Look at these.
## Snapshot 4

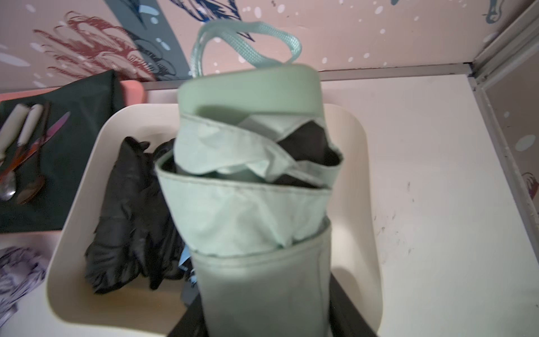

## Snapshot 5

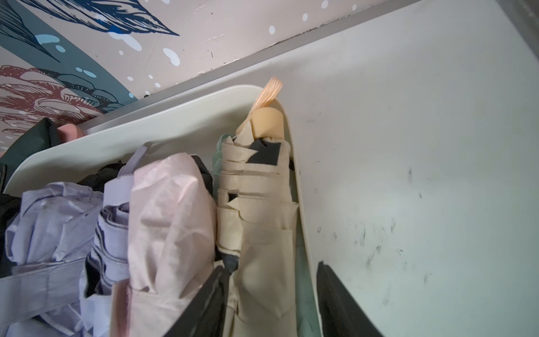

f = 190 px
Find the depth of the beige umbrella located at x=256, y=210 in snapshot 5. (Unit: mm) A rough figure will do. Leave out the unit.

108

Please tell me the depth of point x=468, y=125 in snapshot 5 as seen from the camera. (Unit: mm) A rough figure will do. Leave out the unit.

183

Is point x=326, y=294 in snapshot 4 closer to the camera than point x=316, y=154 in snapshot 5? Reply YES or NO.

YES

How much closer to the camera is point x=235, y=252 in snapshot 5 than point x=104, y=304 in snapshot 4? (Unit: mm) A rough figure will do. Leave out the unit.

107

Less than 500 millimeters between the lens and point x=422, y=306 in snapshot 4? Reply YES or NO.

YES

